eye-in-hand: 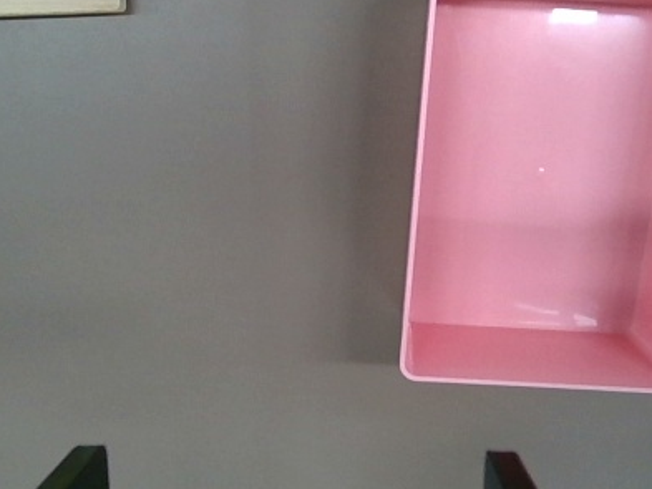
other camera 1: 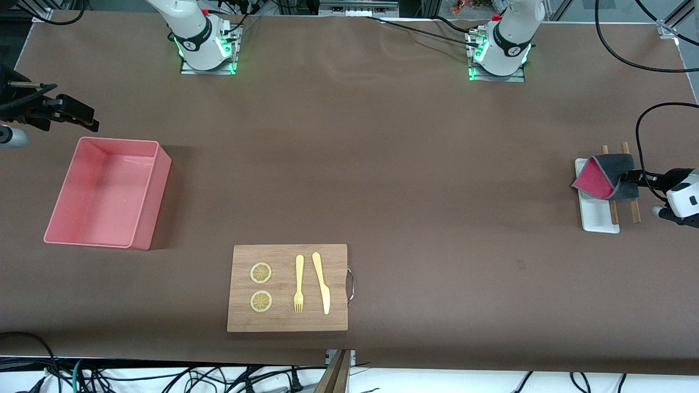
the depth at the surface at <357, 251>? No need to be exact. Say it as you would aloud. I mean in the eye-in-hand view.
Sixty centimetres.

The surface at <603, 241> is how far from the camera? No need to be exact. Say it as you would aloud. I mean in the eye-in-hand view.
Fifty-eight centimetres.

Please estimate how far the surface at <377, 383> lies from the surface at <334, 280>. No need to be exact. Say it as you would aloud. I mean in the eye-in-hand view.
Eleven centimetres.

